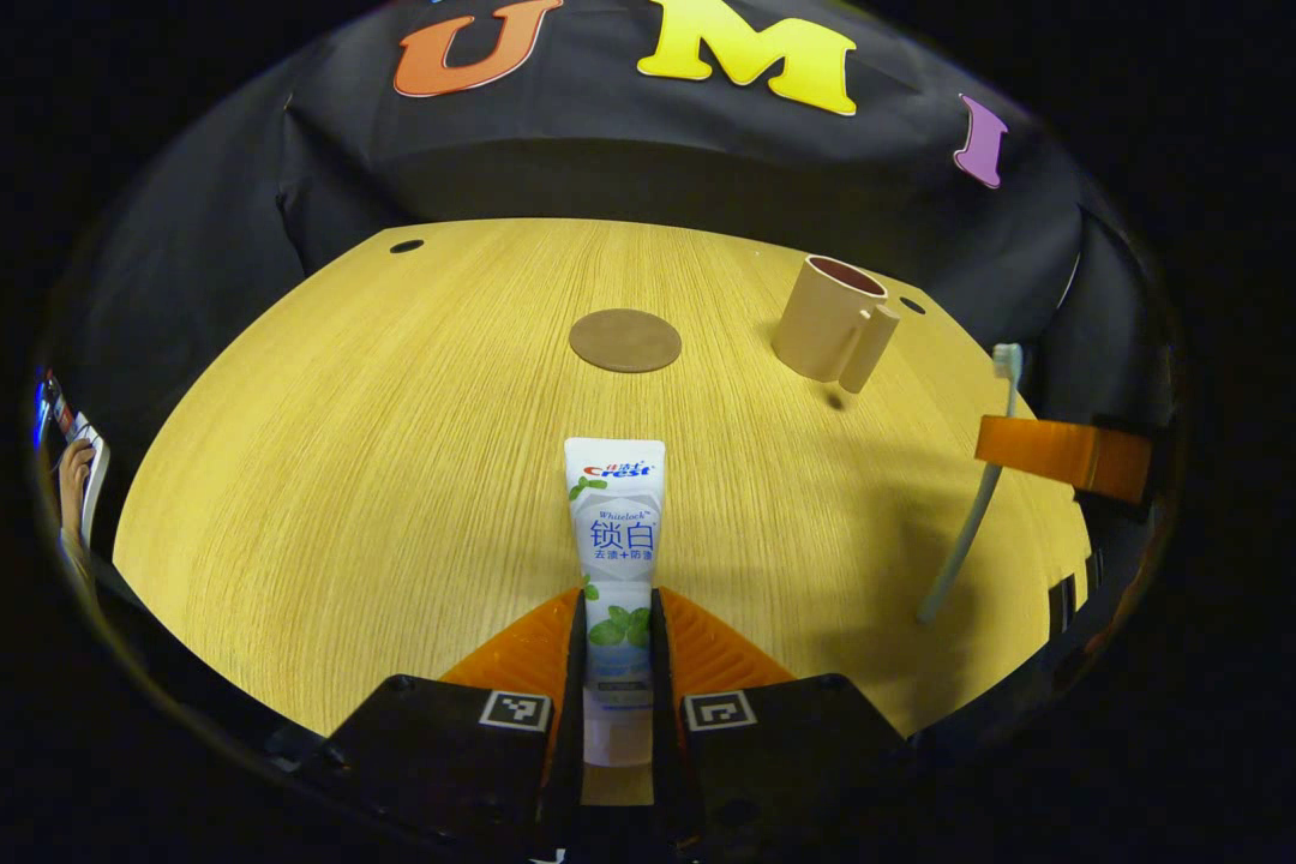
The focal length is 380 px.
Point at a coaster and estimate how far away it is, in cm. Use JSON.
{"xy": [627, 340], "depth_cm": 27.9}
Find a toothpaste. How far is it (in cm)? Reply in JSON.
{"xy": [616, 546], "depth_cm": 13.0}
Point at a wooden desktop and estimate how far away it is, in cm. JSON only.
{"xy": [365, 456], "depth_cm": 18.9}
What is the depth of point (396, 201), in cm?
43.4
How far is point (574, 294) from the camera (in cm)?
32.5
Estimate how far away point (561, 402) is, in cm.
23.2
